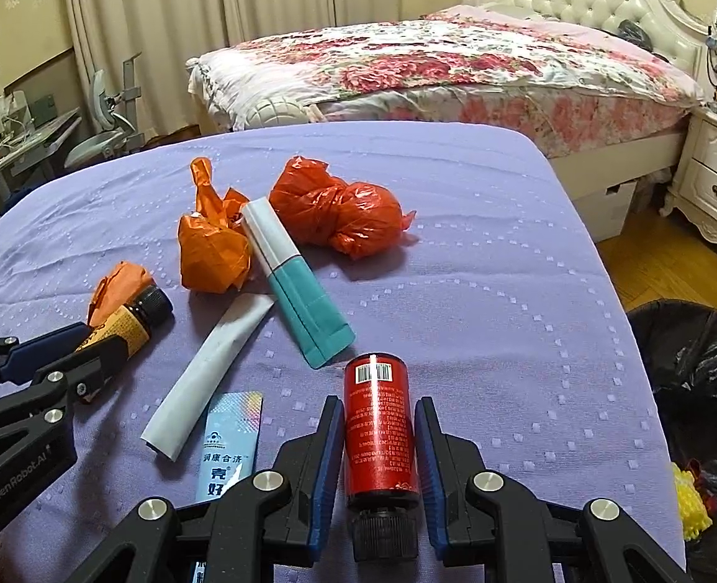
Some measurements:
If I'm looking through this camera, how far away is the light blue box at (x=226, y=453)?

Around 0.126 meters.

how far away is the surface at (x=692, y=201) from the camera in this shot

Around 1.124 meters.

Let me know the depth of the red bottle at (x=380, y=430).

Around 0.106 meters.

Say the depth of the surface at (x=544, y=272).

Around 0.184 meters.

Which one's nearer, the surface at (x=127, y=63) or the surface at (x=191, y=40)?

The surface at (x=127, y=63).

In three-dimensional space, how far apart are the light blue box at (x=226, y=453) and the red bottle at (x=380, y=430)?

Around 0.061 meters.

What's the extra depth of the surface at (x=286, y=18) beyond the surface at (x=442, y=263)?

Around 2.040 meters.

